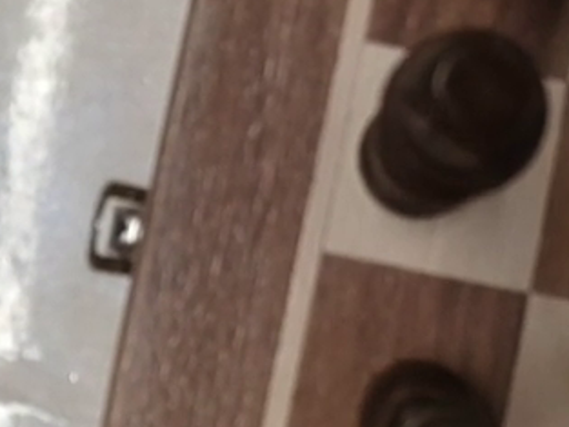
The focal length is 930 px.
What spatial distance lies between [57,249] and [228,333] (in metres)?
0.04

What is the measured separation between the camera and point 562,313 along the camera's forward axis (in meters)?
0.13

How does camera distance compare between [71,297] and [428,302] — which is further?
[71,297]

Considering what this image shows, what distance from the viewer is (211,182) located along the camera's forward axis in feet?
0.43

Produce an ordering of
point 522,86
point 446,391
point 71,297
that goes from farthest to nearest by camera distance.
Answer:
1. point 71,297
2. point 446,391
3. point 522,86

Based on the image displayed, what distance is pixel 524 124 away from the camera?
0.08 m

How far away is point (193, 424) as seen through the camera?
0.421 feet

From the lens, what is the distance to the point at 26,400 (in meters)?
0.15

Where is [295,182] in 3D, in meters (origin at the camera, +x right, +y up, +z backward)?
(0.002, 0.004, -0.130)

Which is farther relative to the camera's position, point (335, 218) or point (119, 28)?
point (119, 28)

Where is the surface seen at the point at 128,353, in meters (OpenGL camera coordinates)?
(-0.022, -0.020, -0.130)

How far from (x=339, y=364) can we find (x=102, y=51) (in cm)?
6.9

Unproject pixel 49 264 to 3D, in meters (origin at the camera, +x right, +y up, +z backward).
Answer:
(-0.040, -0.009, -0.155)

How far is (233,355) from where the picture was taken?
12.9 cm

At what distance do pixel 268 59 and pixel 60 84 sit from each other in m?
0.04

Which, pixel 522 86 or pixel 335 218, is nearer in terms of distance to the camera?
pixel 522 86

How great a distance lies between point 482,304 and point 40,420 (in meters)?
0.08

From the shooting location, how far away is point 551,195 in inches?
5.02

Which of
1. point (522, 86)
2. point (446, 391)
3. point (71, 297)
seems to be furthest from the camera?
point (71, 297)

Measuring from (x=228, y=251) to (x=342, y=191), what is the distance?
0.02m

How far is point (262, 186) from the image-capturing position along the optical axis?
13.0cm

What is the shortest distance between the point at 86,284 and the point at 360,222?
5.2 cm

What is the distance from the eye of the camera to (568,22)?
12.9cm
